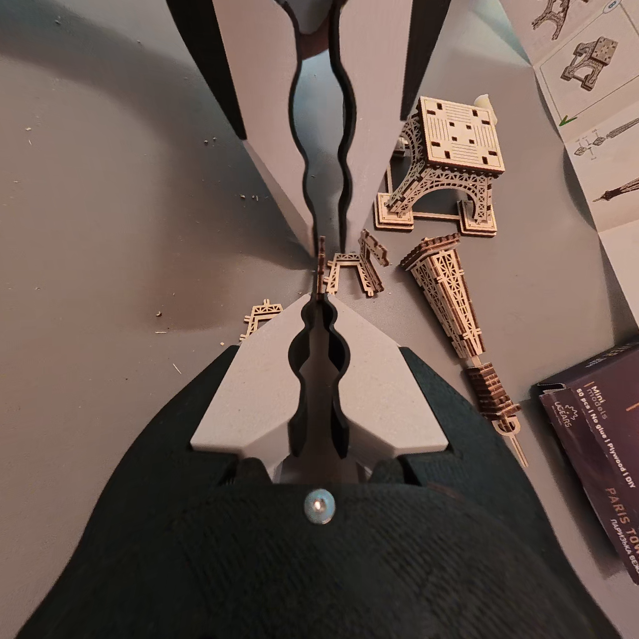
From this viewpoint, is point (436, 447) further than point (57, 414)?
No

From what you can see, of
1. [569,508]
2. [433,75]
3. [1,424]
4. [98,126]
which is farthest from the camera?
[433,75]

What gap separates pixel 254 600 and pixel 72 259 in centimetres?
17.8

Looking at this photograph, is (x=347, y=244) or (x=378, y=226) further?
(x=378, y=226)

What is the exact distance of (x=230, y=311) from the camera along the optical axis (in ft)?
0.484

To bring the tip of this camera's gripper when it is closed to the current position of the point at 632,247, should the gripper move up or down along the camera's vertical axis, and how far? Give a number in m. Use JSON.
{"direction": "up", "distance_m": 0.033}

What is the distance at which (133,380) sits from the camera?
13.2 centimetres

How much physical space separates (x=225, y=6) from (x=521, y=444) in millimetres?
229

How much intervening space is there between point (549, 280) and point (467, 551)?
19.7 centimetres

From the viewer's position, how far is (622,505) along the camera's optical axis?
0.128 metres

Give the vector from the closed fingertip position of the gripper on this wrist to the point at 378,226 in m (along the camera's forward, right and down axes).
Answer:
(0.018, 0.037, -0.045)

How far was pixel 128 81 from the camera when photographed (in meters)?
0.180

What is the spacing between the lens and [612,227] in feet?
0.623

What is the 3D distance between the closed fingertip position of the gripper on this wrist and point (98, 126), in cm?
17.5

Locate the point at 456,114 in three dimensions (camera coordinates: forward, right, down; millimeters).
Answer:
(157, 80, -120)

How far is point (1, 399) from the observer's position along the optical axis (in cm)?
12.3

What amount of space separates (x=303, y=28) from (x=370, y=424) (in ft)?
0.526

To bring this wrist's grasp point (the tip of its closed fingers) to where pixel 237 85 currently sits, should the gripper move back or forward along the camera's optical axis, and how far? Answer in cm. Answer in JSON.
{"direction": "back", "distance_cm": 5.5}

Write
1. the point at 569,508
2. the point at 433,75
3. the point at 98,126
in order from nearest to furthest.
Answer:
the point at 569,508 → the point at 98,126 → the point at 433,75

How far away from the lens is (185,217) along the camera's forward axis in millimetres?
159

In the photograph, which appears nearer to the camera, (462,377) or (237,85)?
(237,85)

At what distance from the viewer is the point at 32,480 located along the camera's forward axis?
0.116 m

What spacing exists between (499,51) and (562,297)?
0.763ft

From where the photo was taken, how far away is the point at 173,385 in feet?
0.439

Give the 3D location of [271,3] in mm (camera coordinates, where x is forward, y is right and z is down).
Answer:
(86, -15, -101)

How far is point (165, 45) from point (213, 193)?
13.0cm

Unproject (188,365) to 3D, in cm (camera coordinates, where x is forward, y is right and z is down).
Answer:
(13.7, -6.7, 2.3)
